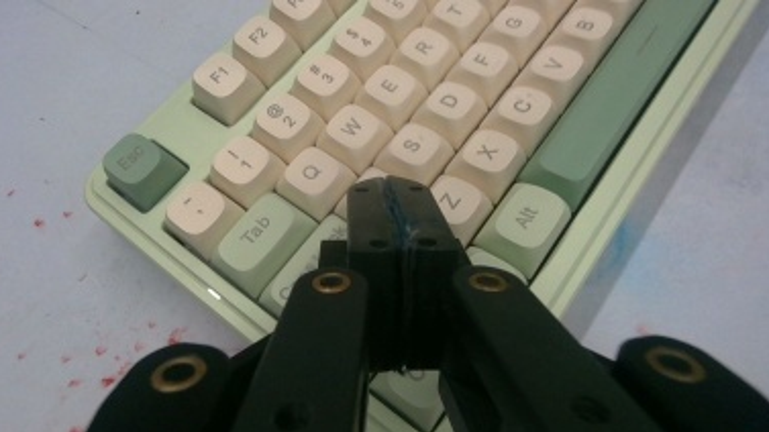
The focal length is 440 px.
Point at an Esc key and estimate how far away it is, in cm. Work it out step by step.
Position in the image: (141, 168)
Endpoints: (116, 144), (165, 193)
Apparent size = sqrt((165 - 116)**2 + (193 - 144)**2) = 69 px
Physical size ~ 2.0 cm
Distance = focal length * physical size / apparent size = 440 * 2.0 / 69 = 12.8 cm
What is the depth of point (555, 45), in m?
0.14
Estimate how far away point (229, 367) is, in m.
0.07
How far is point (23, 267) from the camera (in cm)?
16.6
